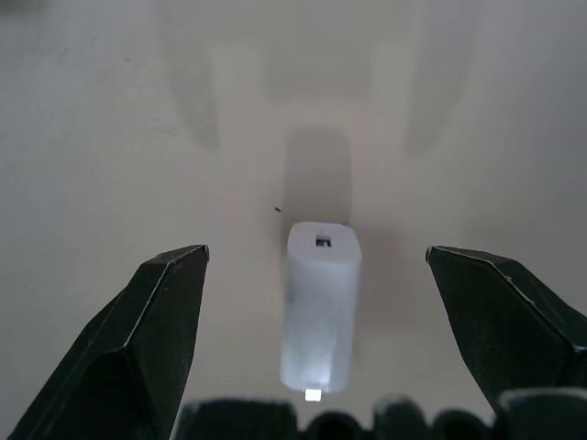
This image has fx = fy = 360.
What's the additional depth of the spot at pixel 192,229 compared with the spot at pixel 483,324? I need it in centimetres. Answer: roughly 6.6 cm
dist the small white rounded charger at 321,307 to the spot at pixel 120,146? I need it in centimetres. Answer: roughly 9.4 cm
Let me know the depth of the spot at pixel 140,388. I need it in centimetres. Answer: roughly 6.2 cm
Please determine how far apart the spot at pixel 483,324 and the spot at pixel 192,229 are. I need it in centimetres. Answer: roughly 10.6 cm
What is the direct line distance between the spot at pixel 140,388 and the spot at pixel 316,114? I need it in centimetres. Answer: roughly 10.0 cm
